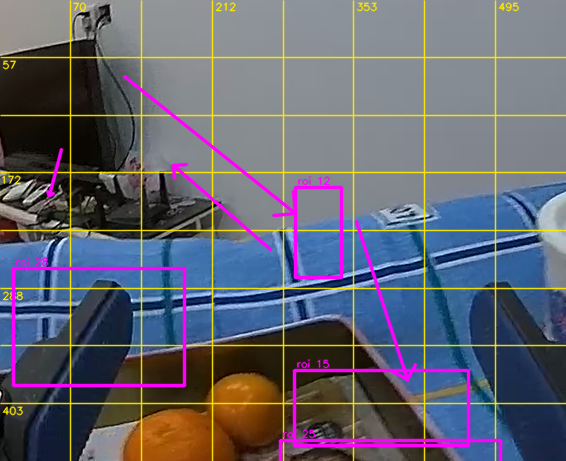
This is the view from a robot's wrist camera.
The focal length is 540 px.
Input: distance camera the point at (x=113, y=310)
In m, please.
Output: Maybe 0.10 m.
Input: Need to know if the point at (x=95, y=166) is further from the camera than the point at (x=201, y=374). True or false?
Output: True.
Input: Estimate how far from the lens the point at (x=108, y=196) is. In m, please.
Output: I'd say 1.62 m.
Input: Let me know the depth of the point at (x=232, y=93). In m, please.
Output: That's 1.47 m.
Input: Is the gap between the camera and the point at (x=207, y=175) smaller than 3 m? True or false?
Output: True.
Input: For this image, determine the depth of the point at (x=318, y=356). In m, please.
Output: I'd estimate 0.27 m.
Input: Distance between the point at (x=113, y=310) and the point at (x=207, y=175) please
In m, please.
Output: I'd say 1.56 m.
